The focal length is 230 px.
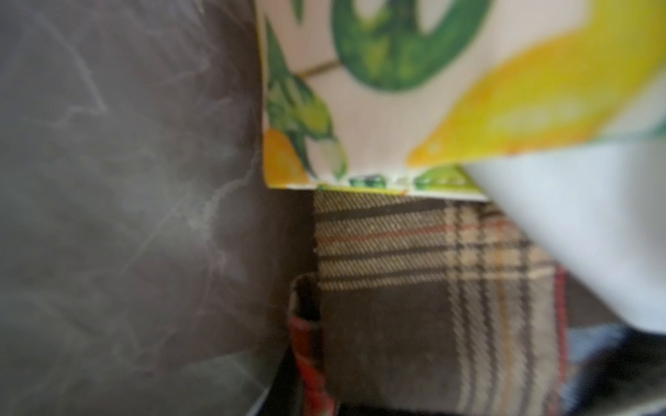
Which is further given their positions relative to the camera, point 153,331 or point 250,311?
point 250,311

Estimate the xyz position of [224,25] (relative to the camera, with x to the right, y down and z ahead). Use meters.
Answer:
(-0.031, -0.051, 0.071)

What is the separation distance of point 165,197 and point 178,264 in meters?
0.02

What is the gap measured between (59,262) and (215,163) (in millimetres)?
40

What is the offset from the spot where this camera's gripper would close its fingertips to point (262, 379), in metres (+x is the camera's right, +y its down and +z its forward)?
(-0.019, 0.001, -0.021)

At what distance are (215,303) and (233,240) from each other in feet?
0.06

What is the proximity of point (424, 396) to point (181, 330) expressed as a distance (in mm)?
67

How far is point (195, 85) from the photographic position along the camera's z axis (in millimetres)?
66

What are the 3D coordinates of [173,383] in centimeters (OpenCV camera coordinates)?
(-4.5, 4.9, 6.8)

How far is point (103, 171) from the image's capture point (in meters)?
0.05

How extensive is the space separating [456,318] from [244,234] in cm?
6.6

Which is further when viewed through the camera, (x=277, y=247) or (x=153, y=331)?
(x=277, y=247)

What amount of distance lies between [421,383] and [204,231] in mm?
69

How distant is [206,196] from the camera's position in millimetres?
71

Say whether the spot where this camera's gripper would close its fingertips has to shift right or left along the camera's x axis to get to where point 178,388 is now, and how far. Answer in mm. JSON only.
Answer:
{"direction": "left", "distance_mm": 43}

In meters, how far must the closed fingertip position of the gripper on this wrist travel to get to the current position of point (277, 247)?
0.04

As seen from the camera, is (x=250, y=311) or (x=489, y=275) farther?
(x=250, y=311)

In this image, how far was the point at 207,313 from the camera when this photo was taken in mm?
73

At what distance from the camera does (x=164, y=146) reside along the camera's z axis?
0.06 metres

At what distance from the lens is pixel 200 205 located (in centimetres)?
6.9

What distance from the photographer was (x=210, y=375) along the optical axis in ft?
0.25

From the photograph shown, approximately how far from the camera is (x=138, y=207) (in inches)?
2.33

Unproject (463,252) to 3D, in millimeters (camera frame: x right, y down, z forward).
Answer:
(31, 10, 52)

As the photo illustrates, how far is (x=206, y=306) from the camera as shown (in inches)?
2.88
